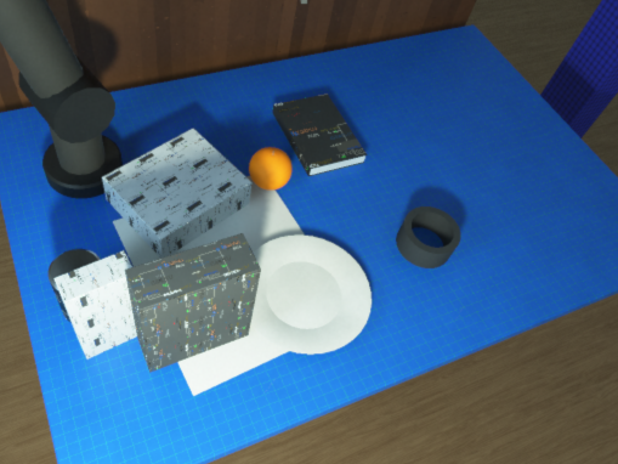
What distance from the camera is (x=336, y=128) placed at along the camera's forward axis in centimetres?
115.0

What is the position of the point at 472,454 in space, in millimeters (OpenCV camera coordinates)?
(459, 627, 1619)

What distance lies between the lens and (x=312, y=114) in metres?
1.161

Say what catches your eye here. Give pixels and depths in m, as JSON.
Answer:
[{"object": "book", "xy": [318, 134], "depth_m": 1.131}, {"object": "box", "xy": [193, 300], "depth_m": 0.700}, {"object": "plate", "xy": [309, 295], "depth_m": 0.934}]

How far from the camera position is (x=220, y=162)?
3.254 feet

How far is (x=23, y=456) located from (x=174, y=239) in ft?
2.974

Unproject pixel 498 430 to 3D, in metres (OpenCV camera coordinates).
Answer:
(0.547, 0.575, 1.674)

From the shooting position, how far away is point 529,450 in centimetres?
165.7

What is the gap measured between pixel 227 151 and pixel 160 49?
0.269 m

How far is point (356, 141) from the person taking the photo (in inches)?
44.75

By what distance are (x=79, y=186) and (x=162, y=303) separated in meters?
0.390

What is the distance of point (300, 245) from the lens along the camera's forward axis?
979 millimetres

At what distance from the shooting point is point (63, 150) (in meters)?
0.913

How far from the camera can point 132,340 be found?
0.843 metres

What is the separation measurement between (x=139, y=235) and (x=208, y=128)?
0.287 metres
